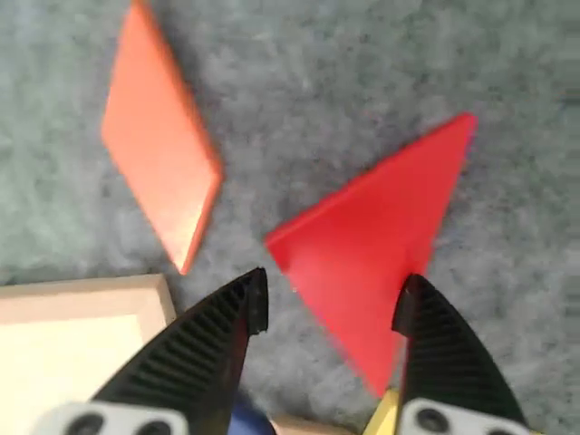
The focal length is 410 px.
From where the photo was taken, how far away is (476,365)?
8.8 centimetres

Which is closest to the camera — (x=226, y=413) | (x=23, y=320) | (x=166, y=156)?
(x=226, y=413)

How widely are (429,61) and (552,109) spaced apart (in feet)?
0.12

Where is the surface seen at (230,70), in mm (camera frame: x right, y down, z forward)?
(-15, -40, 117)

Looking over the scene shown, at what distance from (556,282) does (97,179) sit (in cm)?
15.4

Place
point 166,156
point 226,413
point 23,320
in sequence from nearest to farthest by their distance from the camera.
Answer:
point 226,413 < point 166,156 < point 23,320

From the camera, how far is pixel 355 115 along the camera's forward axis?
0.12 meters

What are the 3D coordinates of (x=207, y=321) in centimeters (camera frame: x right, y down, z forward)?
(-2.0, 2.7, 10.3)

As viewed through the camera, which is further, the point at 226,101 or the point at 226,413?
the point at 226,101

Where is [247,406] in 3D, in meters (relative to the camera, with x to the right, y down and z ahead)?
(-0.015, 0.075, 0.162)

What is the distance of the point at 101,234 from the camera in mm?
139

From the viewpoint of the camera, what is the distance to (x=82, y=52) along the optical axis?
11.7 centimetres

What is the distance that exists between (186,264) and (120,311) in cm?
3.3

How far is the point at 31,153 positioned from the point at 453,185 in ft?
0.43

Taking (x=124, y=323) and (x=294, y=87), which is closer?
(x=294, y=87)

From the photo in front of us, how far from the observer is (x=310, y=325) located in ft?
0.49

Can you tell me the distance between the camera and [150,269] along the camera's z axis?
14.2 centimetres

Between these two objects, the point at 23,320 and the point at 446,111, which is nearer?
the point at 446,111

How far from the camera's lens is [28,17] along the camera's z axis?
114mm

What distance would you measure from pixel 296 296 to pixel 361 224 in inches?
1.44

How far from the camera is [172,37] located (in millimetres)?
114

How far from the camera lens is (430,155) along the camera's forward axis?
0.391ft

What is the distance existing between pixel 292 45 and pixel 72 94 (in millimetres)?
66
